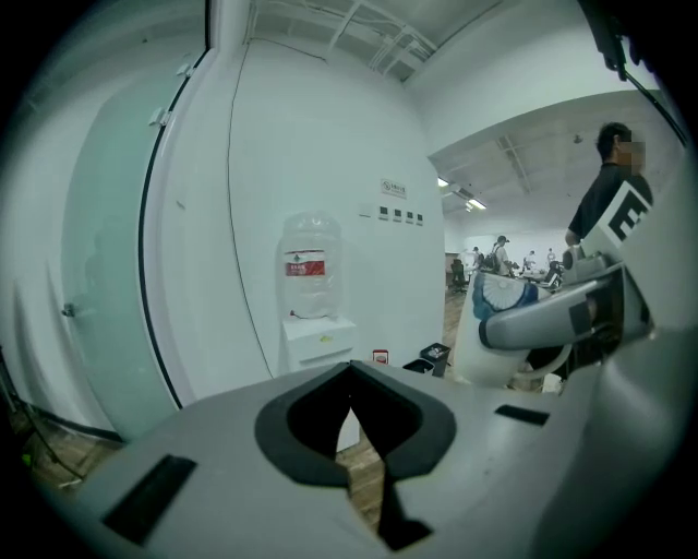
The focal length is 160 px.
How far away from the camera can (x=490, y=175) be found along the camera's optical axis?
336.0 centimetres

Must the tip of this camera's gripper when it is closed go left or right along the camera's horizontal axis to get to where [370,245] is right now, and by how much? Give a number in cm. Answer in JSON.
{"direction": "right", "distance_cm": 12.8}

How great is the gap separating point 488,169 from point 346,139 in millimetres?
4717

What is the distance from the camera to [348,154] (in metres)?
0.937

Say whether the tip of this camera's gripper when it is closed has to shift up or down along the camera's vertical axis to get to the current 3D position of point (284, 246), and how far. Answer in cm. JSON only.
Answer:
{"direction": "up", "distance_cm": 19.5}

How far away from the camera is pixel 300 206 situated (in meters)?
0.817

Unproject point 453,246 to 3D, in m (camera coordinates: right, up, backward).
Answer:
(3.143, 1.003, -4.476)

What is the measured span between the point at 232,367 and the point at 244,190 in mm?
893

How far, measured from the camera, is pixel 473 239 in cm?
446.4

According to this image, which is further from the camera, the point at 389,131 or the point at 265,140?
the point at 389,131

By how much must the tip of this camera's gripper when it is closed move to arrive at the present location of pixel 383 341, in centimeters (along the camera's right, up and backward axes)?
(24.3, -40.8, -105.9)

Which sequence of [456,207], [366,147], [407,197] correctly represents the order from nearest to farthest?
1. [366,147]
2. [407,197]
3. [456,207]

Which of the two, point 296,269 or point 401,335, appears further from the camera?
point 401,335

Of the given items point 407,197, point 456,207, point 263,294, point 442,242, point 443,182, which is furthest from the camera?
point 456,207

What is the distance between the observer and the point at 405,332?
1277 millimetres

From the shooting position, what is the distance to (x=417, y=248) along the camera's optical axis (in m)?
1.291

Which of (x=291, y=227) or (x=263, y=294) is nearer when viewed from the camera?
(x=291, y=227)

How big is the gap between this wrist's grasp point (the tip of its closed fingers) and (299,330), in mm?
600

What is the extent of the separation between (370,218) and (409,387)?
108.6 cm

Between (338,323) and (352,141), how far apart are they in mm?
1177

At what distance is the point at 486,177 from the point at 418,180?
14.790ft

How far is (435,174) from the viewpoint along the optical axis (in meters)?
1.422

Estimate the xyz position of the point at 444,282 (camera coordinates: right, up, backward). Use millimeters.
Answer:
(954, -31, -1525)

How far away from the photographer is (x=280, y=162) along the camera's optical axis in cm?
73.7

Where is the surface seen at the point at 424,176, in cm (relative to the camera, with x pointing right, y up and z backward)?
(71.0, 97.3, -133.0)

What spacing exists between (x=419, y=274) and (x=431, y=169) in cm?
109.3

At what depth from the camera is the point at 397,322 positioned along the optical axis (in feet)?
4.025
